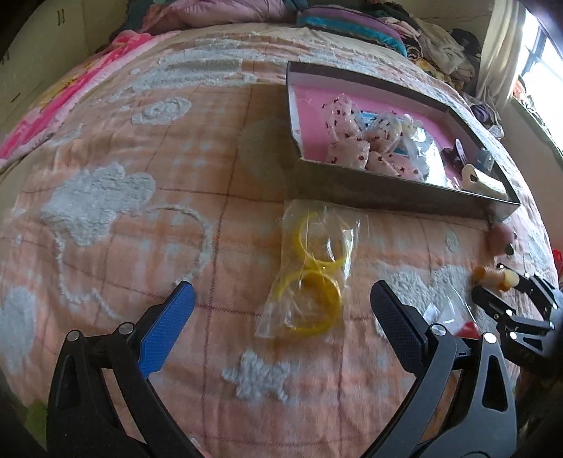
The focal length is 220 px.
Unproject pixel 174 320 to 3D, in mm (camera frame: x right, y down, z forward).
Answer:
(-49, 44, 84)

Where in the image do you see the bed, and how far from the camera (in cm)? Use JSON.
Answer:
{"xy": [106, 218], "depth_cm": 12.5}

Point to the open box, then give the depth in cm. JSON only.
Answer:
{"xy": [398, 190], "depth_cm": 13.3}

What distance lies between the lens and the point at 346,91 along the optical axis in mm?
266

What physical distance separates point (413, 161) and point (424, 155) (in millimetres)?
19

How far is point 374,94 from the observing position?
0.874ft

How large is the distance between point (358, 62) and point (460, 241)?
0.50 m

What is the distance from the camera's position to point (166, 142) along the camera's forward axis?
173 mm

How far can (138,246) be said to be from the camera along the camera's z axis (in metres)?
0.12

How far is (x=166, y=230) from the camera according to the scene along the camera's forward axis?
128 millimetres

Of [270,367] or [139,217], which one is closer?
[270,367]

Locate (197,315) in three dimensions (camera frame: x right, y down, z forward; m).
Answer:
(-0.046, 0.050, 0.106)

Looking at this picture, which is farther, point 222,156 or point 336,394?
point 222,156

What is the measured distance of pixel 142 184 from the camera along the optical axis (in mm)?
146

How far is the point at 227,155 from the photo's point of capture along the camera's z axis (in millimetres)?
169

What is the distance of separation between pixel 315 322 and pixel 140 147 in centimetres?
20.8

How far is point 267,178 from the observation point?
0.16 metres

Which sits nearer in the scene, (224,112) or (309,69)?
(224,112)

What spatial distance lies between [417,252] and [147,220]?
0.20 metres
